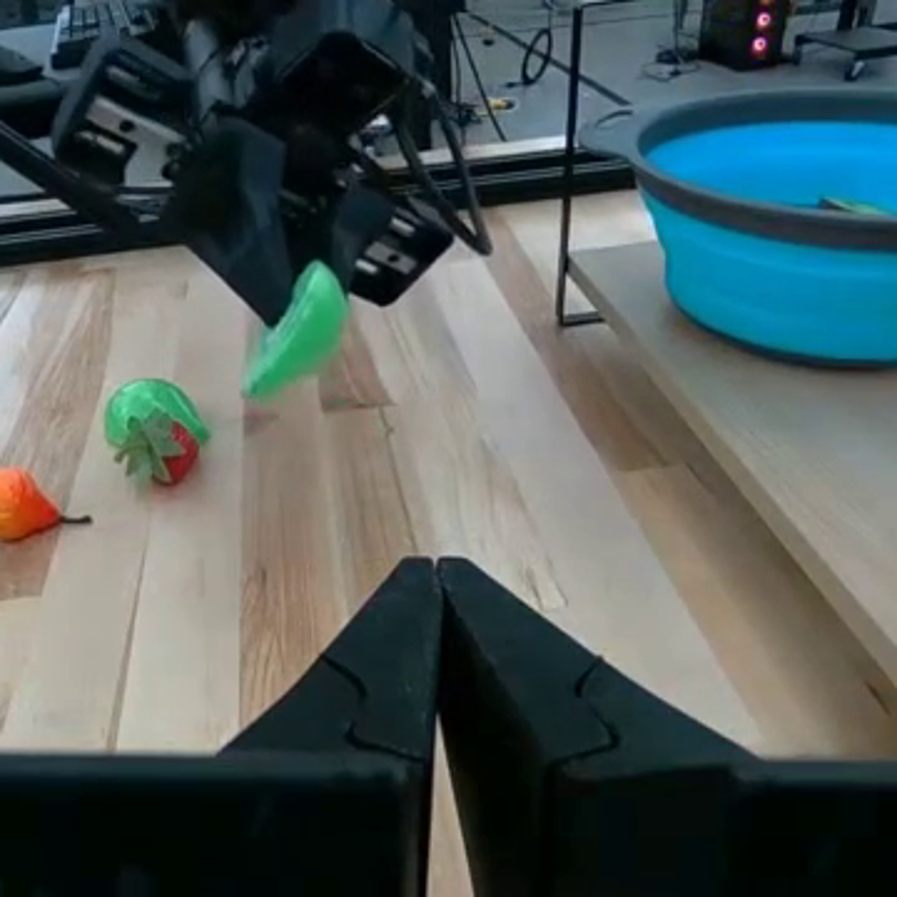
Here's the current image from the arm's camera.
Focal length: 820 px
[request] Is the small red strawberry @ (x=155, y=452) small enough across to fit a 25 mm opening? True or false?
[reply] false
[request] What is the distance between the camera and the small red strawberry @ (x=155, y=452), in mm?
[reply] 394 mm
